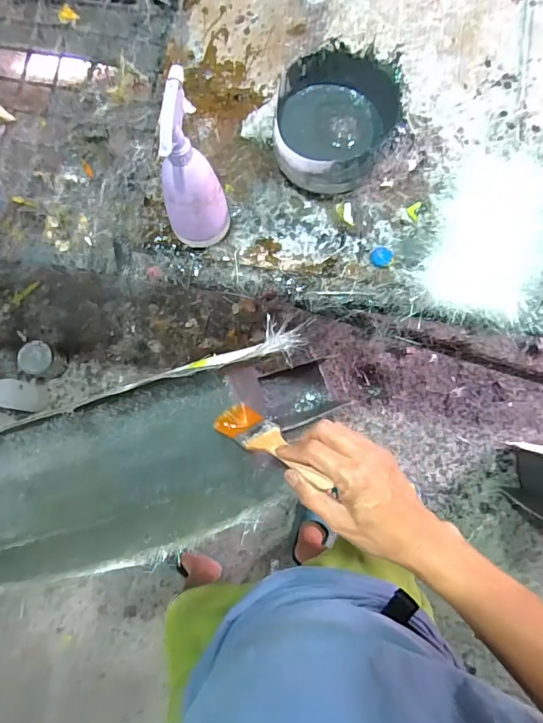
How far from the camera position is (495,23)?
690 mm

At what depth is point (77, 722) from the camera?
4.051 ft

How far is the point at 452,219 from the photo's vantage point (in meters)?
0.646

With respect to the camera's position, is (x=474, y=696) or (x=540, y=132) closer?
(x=474, y=696)

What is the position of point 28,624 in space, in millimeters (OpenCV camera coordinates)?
(-693, 752, 1264)

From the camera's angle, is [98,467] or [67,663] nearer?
[98,467]

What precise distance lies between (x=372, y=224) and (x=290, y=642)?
54.1cm

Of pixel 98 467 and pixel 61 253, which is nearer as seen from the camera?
pixel 98 467

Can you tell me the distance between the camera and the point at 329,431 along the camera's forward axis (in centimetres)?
37.7

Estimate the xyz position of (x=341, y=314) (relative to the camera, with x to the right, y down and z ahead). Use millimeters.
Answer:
(105, -71, 666)

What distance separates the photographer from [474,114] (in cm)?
67.7

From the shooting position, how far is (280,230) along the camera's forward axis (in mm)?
663

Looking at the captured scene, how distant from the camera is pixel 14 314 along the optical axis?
1.398 m

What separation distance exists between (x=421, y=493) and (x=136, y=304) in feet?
3.411

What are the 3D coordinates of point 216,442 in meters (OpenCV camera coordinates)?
(-0.058, 0.086, 0.469)

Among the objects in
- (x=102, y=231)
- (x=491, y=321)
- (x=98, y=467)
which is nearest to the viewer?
(x=98, y=467)

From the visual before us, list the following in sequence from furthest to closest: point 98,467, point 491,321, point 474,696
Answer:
1. point 491,321
2. point 98,467
3. point 474,696

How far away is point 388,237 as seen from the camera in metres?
0.653

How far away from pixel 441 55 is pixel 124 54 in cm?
50.8

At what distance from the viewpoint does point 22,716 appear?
4.083ft

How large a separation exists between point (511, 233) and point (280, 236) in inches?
12.97

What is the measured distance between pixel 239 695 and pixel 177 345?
1113 millimetres

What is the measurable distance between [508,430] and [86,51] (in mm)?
1357
